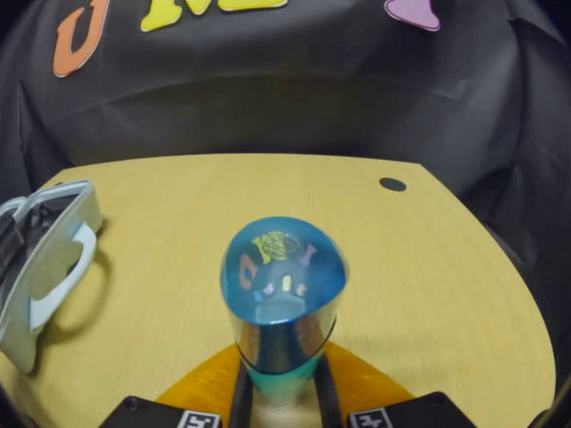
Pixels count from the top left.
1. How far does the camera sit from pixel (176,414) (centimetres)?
6.4 centimetres
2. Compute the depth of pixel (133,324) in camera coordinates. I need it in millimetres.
211 millimetres
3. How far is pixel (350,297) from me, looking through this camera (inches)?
10.0 inches
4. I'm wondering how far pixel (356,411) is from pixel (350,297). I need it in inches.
7.3 inches
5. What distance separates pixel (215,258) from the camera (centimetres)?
30.3 centimetres
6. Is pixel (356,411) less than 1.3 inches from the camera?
No
